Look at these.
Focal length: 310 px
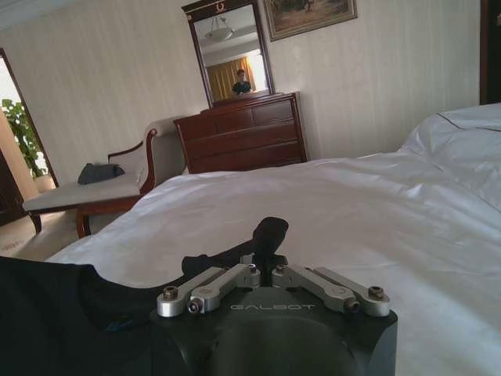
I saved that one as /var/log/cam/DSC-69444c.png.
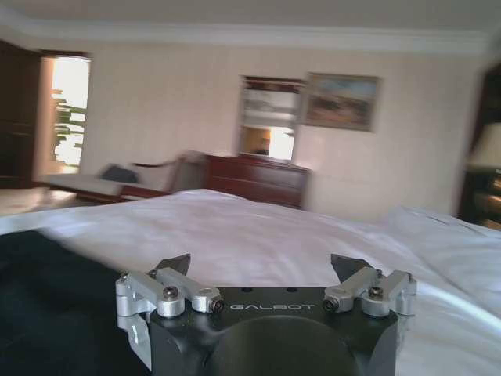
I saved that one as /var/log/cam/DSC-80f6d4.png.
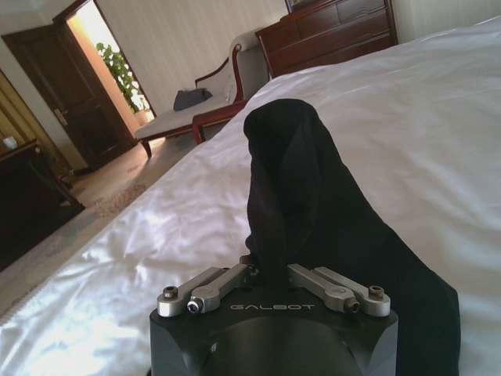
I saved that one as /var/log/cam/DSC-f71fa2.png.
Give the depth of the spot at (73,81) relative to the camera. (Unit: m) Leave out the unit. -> 4.37
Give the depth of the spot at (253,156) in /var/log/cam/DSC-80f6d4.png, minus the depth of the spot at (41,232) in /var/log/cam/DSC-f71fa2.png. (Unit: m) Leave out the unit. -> 0.82
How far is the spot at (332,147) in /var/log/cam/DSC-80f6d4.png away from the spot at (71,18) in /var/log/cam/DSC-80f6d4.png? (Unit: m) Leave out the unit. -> 3.83
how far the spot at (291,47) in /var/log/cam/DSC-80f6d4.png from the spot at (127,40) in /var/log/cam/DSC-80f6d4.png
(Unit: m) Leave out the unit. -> 2.23
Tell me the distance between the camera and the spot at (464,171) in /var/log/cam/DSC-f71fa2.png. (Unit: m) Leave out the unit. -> 0.43
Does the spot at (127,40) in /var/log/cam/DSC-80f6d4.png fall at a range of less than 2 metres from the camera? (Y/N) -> N
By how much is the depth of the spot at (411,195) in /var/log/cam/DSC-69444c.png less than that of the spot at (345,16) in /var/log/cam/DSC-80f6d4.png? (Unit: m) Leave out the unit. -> 2.40
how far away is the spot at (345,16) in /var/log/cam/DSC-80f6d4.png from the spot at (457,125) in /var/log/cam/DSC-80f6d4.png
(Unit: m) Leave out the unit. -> 1.64
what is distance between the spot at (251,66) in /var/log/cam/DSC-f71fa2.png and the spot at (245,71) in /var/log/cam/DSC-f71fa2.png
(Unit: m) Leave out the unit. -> 0.11
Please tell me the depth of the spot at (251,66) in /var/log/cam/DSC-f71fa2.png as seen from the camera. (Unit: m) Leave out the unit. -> 3.02
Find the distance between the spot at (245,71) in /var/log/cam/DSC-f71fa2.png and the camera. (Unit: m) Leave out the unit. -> 2.96
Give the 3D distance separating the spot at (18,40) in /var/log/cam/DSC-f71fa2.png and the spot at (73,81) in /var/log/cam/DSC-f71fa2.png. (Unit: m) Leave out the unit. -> 0.73
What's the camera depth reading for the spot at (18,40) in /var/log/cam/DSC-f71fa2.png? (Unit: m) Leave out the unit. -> 3.88
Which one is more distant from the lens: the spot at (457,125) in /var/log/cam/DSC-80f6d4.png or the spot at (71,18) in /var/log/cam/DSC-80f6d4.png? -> spot at (71,18) in /var/log/cam/DSC-80f6d4.png
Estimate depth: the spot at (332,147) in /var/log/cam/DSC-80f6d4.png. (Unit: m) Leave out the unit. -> 3.53
